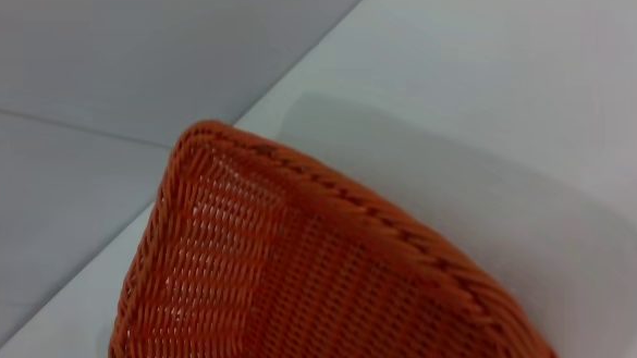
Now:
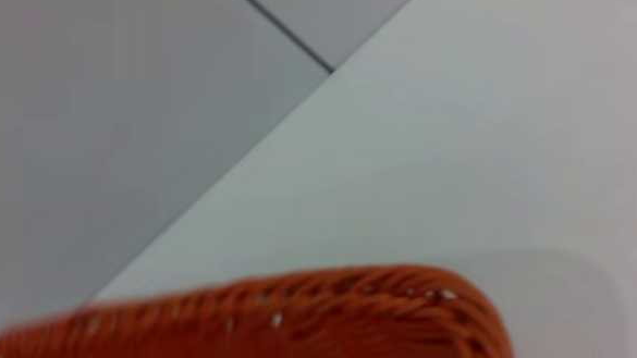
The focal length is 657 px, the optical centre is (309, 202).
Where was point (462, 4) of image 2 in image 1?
out of view
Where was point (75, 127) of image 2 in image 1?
out of view
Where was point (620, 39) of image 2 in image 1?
out of view
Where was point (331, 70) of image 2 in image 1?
out of view
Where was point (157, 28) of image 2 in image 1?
out of view
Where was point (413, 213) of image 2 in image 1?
out of view
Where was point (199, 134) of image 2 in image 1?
out of view
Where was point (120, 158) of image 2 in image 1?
out of view
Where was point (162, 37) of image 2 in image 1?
out of view
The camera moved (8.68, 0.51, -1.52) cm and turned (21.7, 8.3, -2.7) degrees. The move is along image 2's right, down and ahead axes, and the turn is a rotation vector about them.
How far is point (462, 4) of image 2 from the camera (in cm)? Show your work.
In image 1: out of view, so can't triangulate
Estimated depth: about 38.0 cm
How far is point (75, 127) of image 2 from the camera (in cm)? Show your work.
In image 1: out of view, so can't triangulate
Estimated depth: about 40.2 cm
